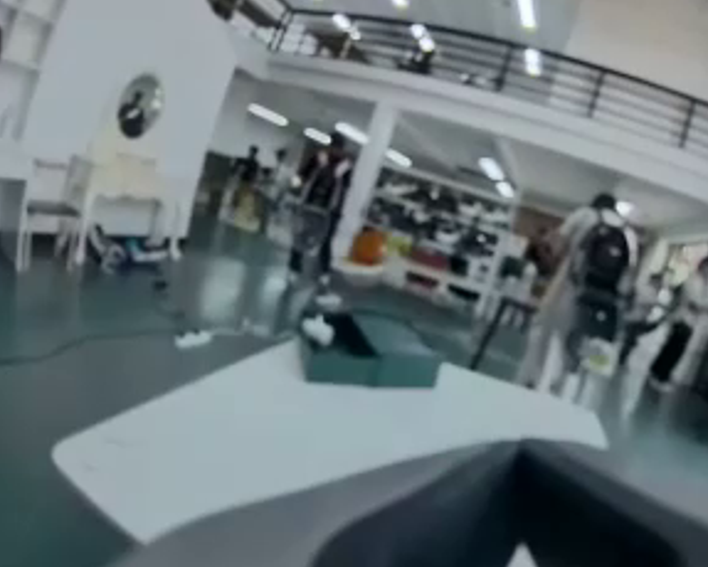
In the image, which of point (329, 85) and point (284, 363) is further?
point (329, 85)

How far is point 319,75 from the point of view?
17.043 feet

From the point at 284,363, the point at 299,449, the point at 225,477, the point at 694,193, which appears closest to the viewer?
the point at 225,477

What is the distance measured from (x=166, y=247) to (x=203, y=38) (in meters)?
1.993

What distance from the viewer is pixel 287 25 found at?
19.159 feet

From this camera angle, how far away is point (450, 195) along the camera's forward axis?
463.2 centimetres

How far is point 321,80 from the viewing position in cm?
517.8

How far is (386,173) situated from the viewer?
5.045 metres

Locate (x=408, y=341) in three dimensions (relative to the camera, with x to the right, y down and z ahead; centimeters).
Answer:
(11.0, 12.4, 79.4)

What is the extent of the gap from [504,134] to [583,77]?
131.4 centimetres

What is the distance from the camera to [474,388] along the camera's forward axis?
79.1 centimetres

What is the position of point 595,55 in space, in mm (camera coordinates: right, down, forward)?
(2840, -3007, 3540)

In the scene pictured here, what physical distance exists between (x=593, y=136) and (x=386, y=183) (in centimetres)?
275.0

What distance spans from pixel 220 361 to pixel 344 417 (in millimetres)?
1752

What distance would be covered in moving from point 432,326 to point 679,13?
16.997ft

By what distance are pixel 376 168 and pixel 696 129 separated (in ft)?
13.775

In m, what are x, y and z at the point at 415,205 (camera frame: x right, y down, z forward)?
(0.765, -1.015, 4.820)

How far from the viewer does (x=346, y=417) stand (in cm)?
60.5

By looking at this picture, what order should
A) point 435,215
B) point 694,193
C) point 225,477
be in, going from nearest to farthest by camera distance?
point 225,477 < point 694,193 < point 435,215

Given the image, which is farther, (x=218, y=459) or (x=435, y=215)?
(x=435, y=215)

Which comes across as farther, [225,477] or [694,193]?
[694,193]

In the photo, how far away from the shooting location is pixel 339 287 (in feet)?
14.147

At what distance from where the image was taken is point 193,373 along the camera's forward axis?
2025 millimetres
